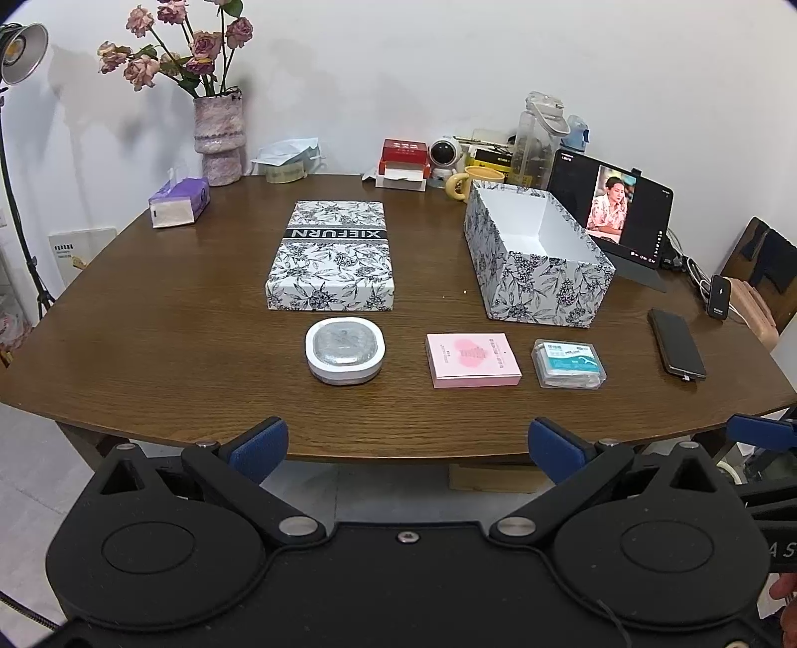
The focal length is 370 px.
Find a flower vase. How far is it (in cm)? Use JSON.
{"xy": [219, 136], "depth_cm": 70.4}
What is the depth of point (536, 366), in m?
0.408
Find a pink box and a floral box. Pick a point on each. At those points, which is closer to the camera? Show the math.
Pink box: at (461, 358), depth: about 38.9 cm
Floral box: at (333, 252), depth: about 49.2 cm
Depths: 38.9 < 49.2
Answer: pink box
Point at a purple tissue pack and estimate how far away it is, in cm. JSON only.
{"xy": [178, 206], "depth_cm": 58.5}
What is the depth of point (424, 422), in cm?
34.4
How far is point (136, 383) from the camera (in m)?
0.328
